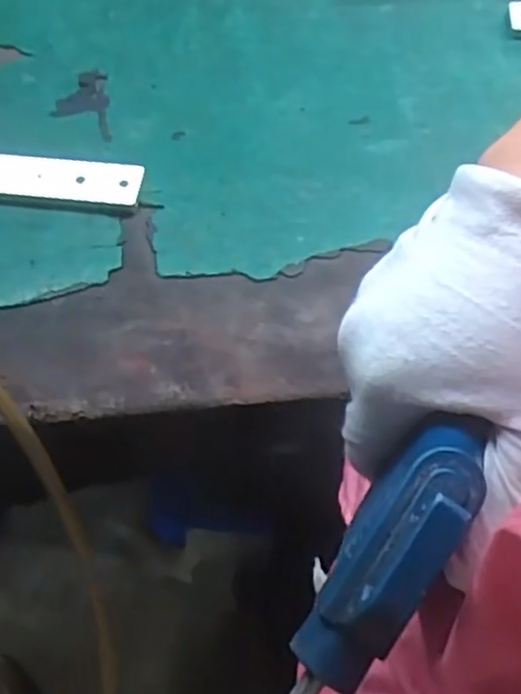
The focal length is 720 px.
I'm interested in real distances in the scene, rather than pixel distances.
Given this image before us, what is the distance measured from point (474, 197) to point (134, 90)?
1.421 feet

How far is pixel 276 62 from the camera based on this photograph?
60.8 cm

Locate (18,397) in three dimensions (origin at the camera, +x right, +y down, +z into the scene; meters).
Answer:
(-0.147, 0.031, 0.441)

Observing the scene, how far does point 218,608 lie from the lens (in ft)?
3.523

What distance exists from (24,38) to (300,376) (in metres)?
0.400

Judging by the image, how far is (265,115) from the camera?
1.879 ft

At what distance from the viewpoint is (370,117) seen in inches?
22.35

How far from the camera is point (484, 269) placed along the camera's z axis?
209 millimetres

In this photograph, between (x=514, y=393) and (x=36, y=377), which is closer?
(x=514, y=393)

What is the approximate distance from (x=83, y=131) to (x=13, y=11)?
6.55 inches

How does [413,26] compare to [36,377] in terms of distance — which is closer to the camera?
[36,377]

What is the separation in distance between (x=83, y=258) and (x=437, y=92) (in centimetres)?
31.7

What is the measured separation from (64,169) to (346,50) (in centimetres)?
26.3

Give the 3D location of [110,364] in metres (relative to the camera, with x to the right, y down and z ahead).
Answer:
(-0.095, 0.011, 0.455)

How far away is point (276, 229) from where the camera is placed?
1.676 feet

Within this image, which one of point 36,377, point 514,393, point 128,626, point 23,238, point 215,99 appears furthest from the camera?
point 128,626

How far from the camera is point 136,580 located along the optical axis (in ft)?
3.639

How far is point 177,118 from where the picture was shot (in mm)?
564

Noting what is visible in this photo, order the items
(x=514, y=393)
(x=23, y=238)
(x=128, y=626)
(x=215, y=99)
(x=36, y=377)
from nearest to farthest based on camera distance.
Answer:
1. (x=514, y=393)
2. (x=36, y=377)
3. (x=23, y=238)
4. (x=215, y=99)
5. (x=128, y=626)

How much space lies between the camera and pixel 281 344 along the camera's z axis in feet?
1.521

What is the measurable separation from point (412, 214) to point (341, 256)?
0.215 ft

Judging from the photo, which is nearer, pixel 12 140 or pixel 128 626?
pixel 12 140

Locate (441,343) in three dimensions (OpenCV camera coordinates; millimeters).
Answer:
(51, -1, 206)
